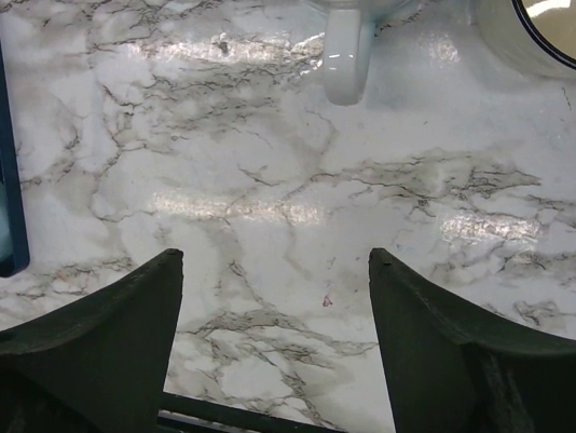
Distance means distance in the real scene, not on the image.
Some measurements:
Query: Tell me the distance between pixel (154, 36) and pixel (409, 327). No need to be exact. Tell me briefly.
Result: About 255 mm.
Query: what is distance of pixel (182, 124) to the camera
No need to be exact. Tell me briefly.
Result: Depth: 286 mm.
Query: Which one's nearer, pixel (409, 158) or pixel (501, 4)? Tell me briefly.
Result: pixel (501, 4)
